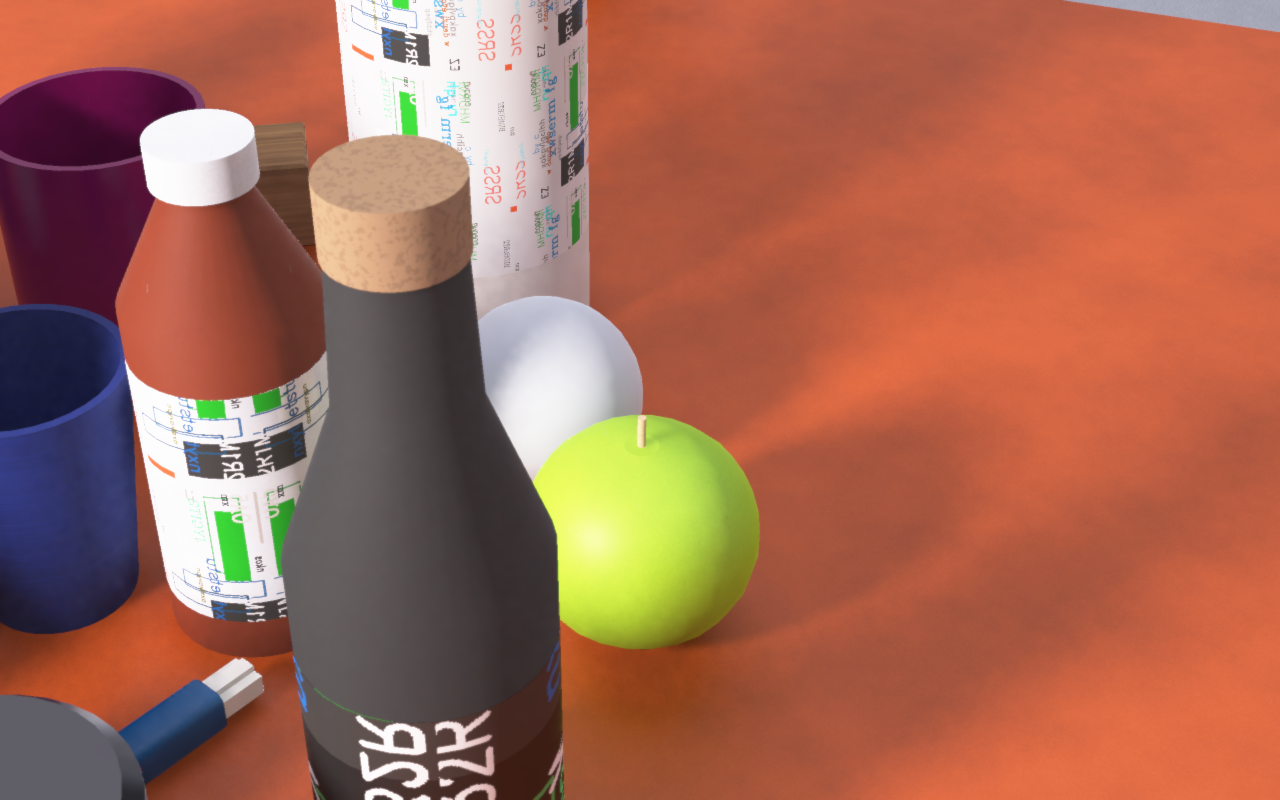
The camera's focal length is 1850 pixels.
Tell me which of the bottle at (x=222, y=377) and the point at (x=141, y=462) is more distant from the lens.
The point at (x=141, y=462).
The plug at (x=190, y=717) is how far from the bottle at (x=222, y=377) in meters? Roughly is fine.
Around 0.10 meters.
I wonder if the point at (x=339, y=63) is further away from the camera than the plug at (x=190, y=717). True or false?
True.
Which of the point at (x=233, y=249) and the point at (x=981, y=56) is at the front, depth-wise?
The point at (x=233, y=249).
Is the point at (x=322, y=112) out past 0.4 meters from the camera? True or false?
True.
